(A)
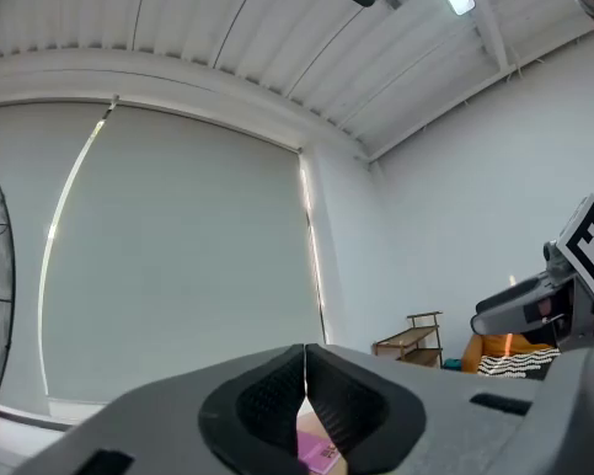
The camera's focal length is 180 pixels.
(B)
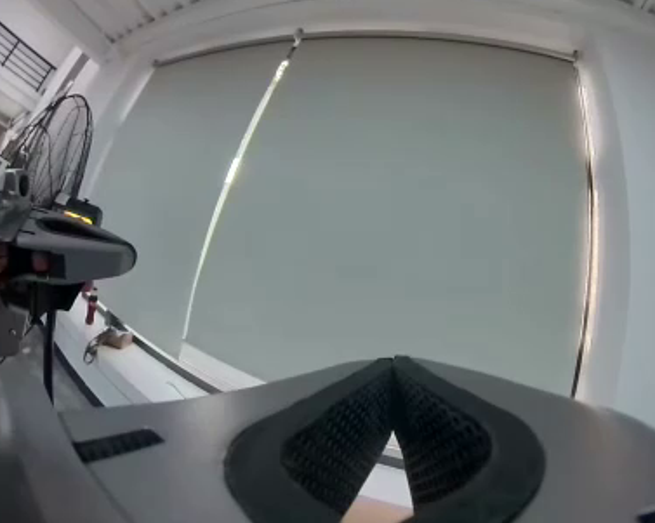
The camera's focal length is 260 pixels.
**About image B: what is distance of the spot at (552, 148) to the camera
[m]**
0.80 m

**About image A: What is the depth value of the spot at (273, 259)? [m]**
1.31 m

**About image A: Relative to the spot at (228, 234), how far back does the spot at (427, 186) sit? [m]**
0.59 m

